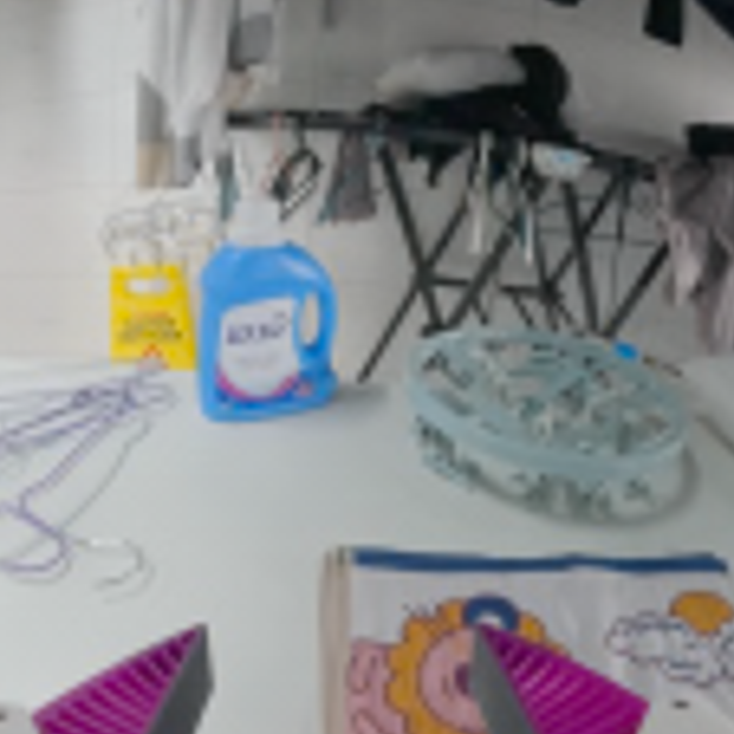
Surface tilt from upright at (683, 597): 89 degrees
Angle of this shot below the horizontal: 24 degrees
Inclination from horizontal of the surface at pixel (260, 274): 84 degrees
